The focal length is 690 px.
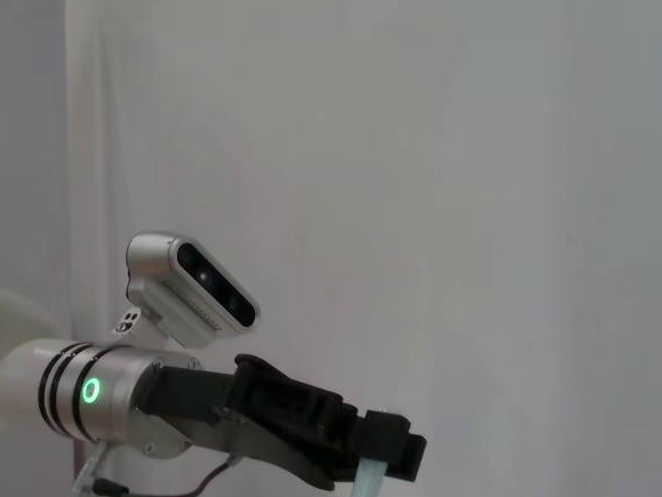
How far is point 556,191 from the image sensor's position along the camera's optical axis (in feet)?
1.81

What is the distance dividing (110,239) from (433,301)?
3.088 ft

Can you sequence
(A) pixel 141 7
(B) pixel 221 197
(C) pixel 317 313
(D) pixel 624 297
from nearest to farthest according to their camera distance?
(D) pixel 624 297 → (C) pixel 317 313 → (B) pixel 221 197 → (A) pixel 141 7

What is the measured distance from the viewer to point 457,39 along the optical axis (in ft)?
2.06

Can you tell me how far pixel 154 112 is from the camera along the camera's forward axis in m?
1.22

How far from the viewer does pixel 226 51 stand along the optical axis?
3.253 feet

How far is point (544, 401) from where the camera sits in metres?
0.57

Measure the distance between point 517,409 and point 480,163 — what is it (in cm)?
21.4

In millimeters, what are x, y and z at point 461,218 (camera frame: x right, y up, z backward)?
(119, 27, -634)

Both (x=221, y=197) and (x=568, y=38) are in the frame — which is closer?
(x=568, y=38)

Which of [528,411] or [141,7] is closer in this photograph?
[528,411]

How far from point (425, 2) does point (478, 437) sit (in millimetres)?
406

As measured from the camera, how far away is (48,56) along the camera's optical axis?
1.48 meters

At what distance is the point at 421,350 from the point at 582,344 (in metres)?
0.18

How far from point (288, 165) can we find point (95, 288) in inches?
31.97

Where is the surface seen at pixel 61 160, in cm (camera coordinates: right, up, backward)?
(-56.8, 18.6, -146.9)

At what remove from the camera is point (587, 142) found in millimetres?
530

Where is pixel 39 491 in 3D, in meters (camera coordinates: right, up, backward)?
(-0.587, -0.490, -1.413)

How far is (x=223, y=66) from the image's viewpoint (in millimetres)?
1003

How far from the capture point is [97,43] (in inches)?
57.76

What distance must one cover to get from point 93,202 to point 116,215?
0.15 meters

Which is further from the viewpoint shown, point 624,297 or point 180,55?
point 180,55

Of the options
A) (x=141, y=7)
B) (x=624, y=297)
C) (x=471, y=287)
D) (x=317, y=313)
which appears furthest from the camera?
(x=141, y=7)
